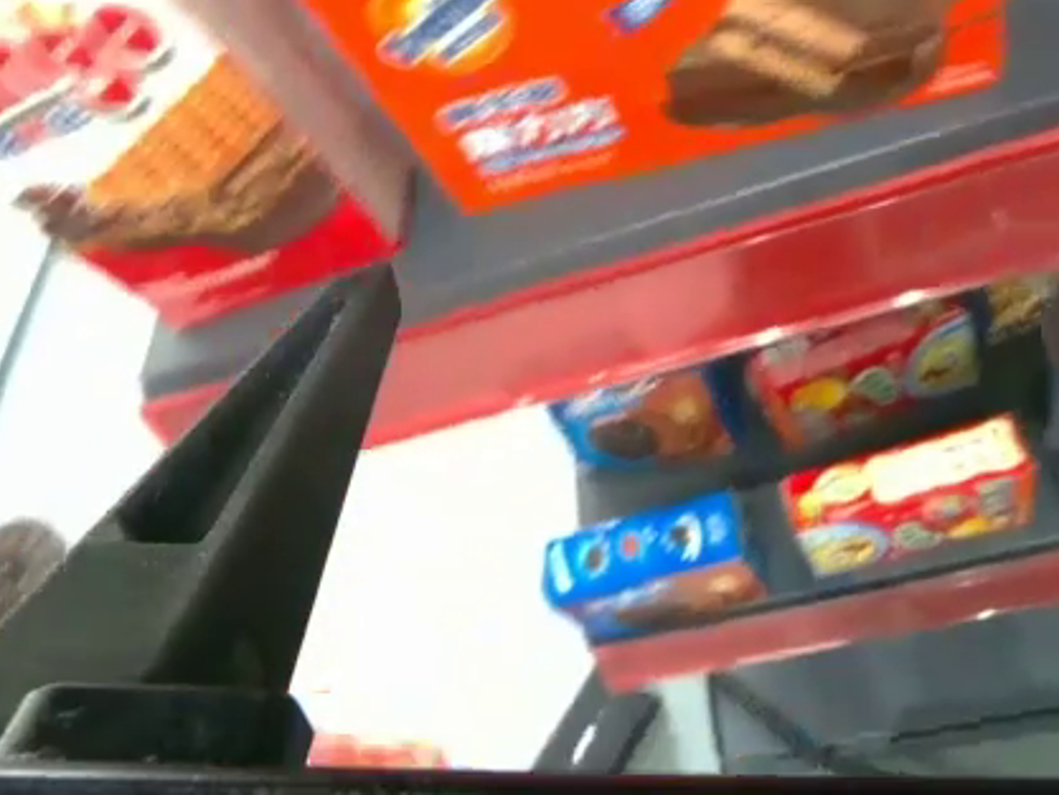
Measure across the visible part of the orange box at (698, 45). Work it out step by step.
Real size ≈ 15.7 cm
Endpoints: (341, 45), (1001, 45)
Size in pixels = 1001 - 341 = 660 px
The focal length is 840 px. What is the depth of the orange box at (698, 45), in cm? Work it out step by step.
Distance from the camera = focal length * real size / size in pixels = 840 * 15.7 / 660 = 20.0 cm
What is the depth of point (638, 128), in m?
0.220
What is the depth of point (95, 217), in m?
0.223
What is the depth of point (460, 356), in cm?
24.6
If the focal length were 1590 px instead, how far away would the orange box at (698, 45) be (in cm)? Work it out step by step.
Distance from the camera = focal length * real size / size in pixels = 1590 * 15.7 / 660 = 37.8 cm
